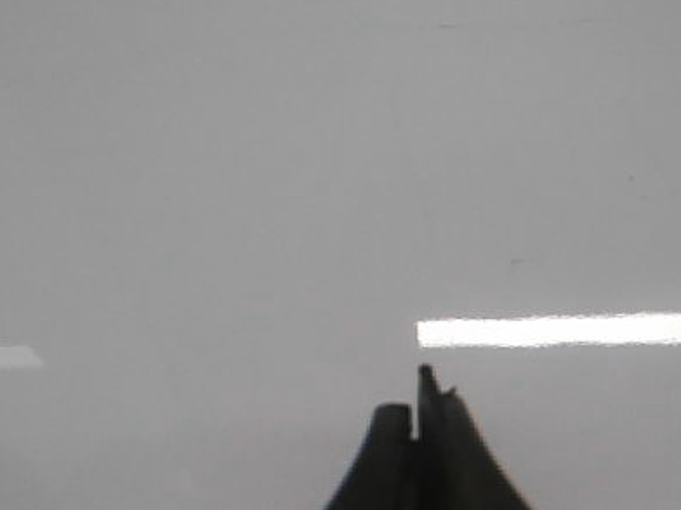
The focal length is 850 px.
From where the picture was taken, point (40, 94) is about 14.6 in away.
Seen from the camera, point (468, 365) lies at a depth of 12.8 in.
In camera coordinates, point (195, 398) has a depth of 13.5 in.
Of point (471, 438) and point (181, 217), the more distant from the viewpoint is point (181, 217).
